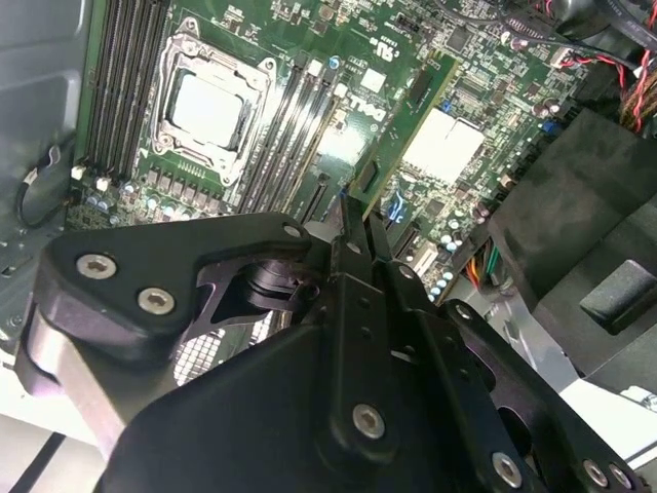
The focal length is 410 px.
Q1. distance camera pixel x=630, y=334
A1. 0.182 m.

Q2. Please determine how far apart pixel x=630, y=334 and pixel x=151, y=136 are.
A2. 0.319 m.

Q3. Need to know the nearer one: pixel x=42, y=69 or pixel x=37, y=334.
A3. Pixel x=37, y=334.

